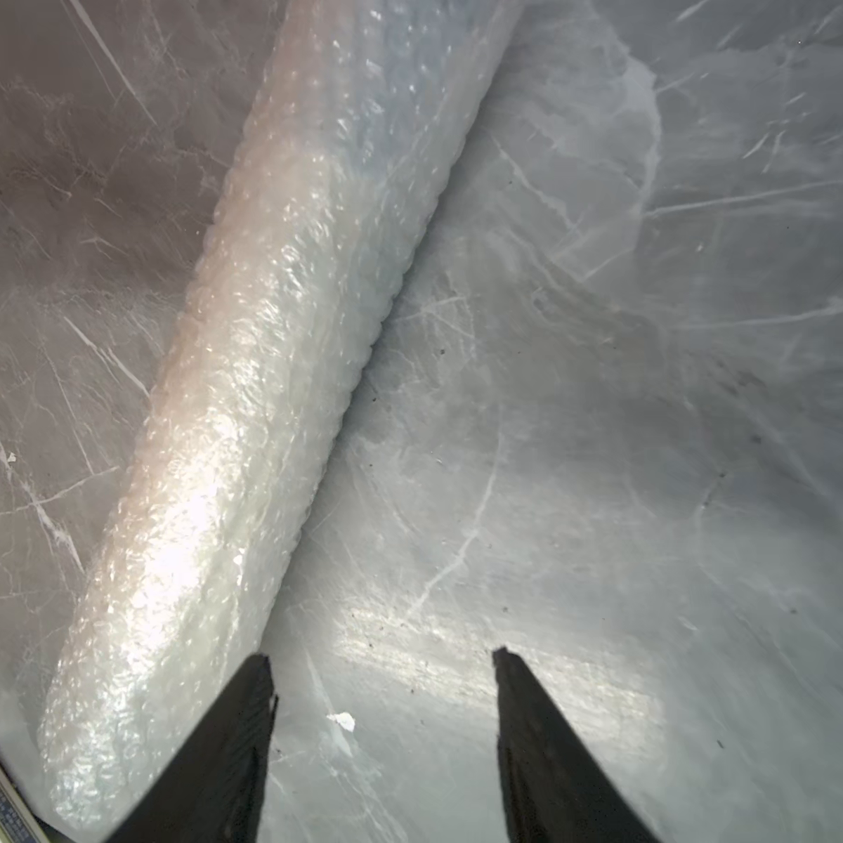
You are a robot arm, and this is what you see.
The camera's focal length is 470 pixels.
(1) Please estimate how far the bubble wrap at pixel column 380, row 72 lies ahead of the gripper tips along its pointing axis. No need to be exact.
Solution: Approx. 11 cm.
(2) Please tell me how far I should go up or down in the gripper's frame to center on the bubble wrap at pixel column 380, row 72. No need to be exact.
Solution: Up: 11 cm.
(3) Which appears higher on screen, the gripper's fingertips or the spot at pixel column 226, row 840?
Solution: The gripper's fingertips.
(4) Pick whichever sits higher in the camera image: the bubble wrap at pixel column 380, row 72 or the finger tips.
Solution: The bubble wrap at pixel column 380, row 72.
